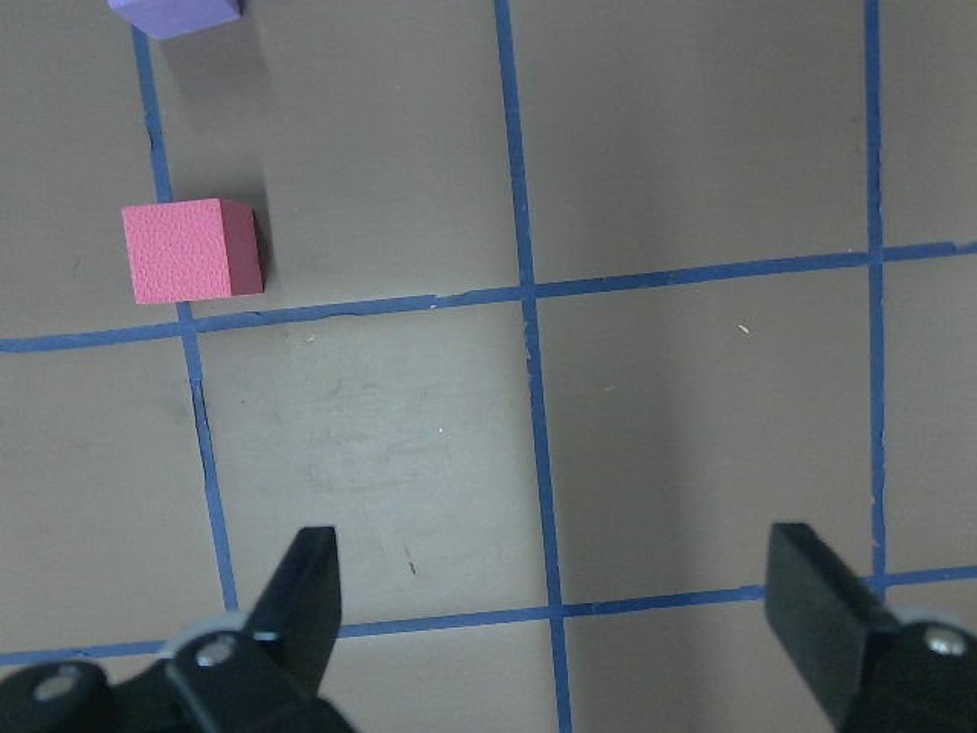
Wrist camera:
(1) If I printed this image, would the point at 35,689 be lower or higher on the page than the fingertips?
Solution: lower
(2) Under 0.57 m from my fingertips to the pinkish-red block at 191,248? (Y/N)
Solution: Y
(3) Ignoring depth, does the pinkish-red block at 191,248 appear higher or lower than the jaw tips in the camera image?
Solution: higher
